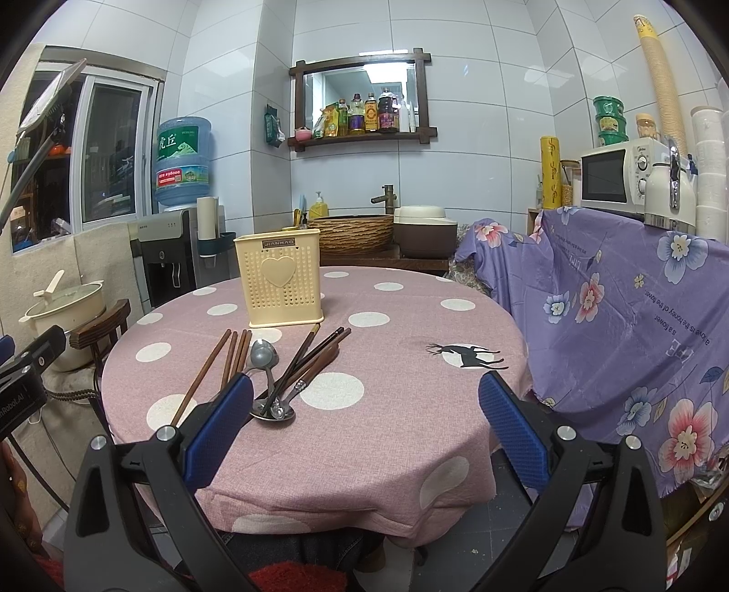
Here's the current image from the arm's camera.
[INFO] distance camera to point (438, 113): 1.179 m
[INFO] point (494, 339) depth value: 0.389 m
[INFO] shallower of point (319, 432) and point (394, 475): point (394, 475)
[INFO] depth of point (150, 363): 0.324 m
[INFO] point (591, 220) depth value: 0.682 m
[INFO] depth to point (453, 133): 1.202 m
